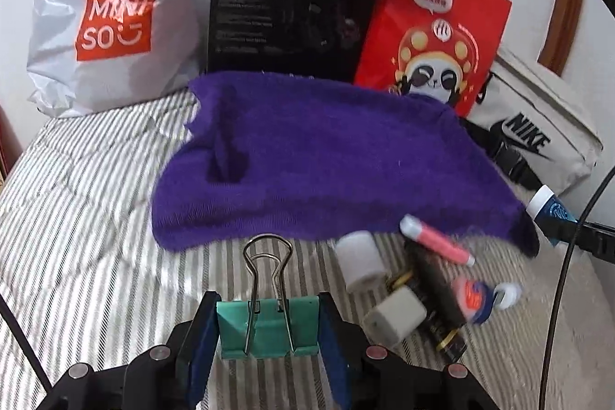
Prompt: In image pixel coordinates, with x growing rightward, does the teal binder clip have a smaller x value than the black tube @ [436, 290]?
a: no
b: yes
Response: b

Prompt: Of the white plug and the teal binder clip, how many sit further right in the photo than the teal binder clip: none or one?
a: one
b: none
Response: a

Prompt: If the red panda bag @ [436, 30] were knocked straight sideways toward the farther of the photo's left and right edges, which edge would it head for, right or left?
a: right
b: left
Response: b

